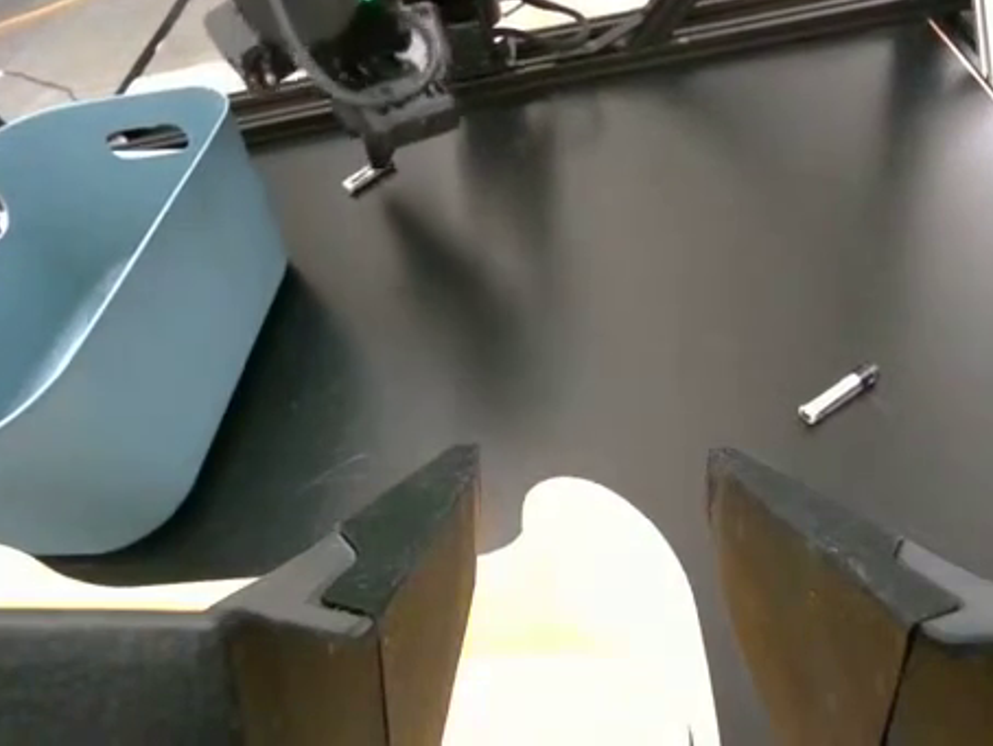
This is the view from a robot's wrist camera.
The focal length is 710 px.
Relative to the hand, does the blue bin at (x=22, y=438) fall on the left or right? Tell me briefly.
left
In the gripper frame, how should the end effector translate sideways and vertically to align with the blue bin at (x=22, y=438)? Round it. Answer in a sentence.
Move the gripper 22 centimeters to the left and 7 centimeters down.
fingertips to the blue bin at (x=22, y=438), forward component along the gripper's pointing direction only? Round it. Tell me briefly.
Around 16 centimeters to go.
